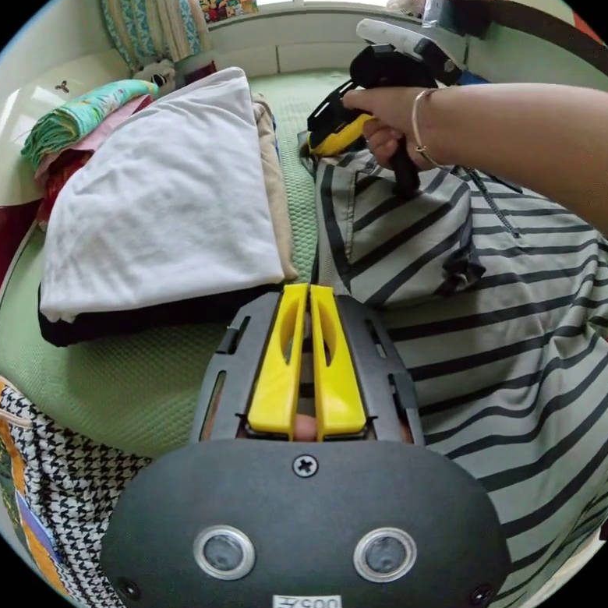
**Estimate depth: the point at (175, 418). [centimeters] Tell me briefly.**
Somewhere near 14.8 cm.

**Now find how far the point at (175, 418) is from the point at (496, 371). [centimeters] Tell me briefly.**
Roughly 26.1 cm in a straight line.

**Which is nearest the camera out of the point at (411, 320) and the point at (267, 329)? Answer in a sentence.**
The point at (267, 329) is closer to the camera.

